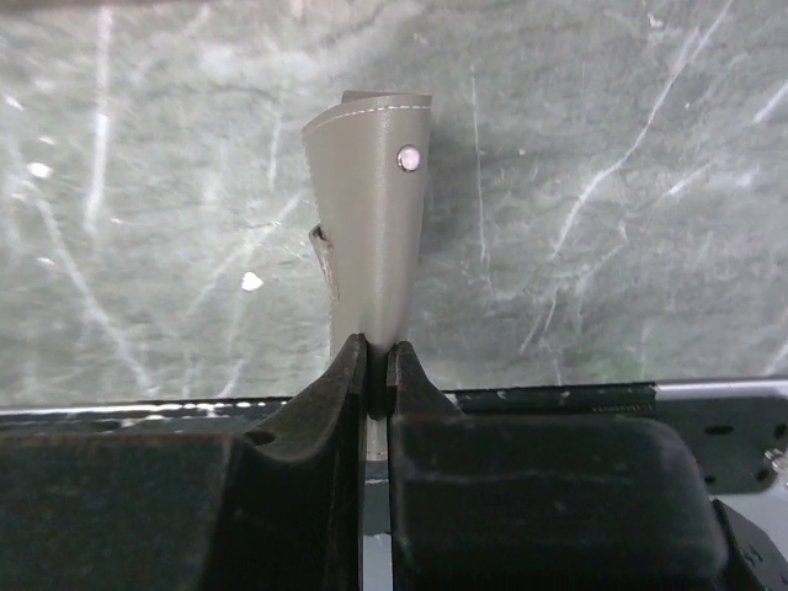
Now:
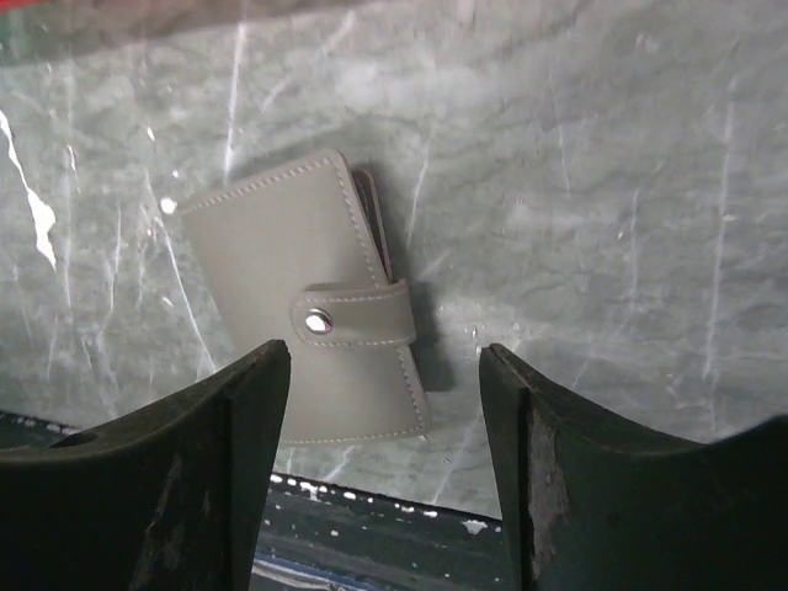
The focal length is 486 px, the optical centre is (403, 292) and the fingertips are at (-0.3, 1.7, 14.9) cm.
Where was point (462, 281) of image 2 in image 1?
[314, 211]
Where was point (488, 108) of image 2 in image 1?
[320, 82]
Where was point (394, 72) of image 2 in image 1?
[246, 53]
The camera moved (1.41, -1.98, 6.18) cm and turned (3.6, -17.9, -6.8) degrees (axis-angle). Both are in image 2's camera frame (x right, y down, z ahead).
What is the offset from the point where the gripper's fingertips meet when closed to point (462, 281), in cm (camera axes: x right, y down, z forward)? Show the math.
Same point in image 1: (314, 211)
Lens distortion: small
Without the rotation = (314, 211) rotated by (-3.6, 17.9, 6.8) degrees = (475, 242)
Disparity in y = 242 − 281 = -39 px
Pixels from centre = 242 − 292 = -50 px
Depth = (focal length × move down − pixels from centre × move ahead) / disparity = (486 × (-1.98) − (-50) × 6.18) / (-39) = (-962.28 − (-309)) / (-39) = -653.28 / (-39) = 16.8 cm
Right of the camera = (x − centre x) × depth / focal length = (462 − 403) × 16.8 / 486 = 2.0 cm
Down from the camera = (y − centre y) × depth / focal length = (281 − 292) × 16.8 / 486 = -0.4 cm
Offset = (right, down, depth) − fingertips = (2.0, -0.4, 16.8) − (-0.3, 1.7, 14.9) = (2.3, -2.1, 1.9) cm
Is that point where the fingertips would close? no
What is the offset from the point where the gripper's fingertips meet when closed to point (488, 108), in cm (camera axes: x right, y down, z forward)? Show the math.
Same point in image 1: (320, 82)
Lens distortion: small, but the shift is too small to rely on once the turn is undone
Estimated depth ≈ 14.7 cm
Right of the camera = (x − centre x) × depth / focal length = (488 − 403) × 14.7 / 486 = 2.6 cm
Down from the camera = (y − centre y) × depth / focal length = (108 − 292) × 14.7 / 486 = -5.6 cm
Offset = (right, down, depth) − fingertips = (2.6, -5.6, 14.7) − (-0.3, 1.7, 14.9) = (2.9, -7.3, -0.2) cm
Is that point where the fingertips would close? no
